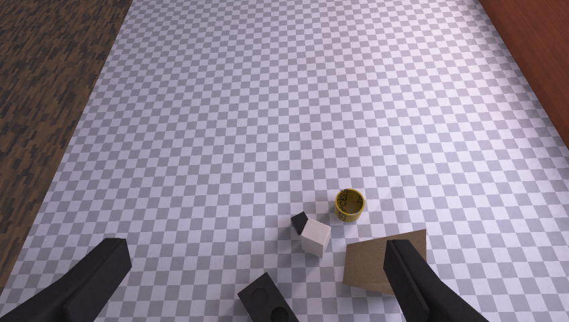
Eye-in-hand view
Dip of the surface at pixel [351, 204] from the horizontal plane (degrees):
0
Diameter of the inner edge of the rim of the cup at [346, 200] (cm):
4.1
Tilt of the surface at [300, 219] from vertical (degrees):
90
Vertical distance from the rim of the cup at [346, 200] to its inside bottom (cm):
3.0
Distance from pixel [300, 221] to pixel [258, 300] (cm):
13.0
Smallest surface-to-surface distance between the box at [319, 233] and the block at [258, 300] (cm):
6.5
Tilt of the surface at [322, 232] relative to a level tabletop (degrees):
0
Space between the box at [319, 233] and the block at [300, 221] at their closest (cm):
0.5
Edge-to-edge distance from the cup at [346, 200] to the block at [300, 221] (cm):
4.7
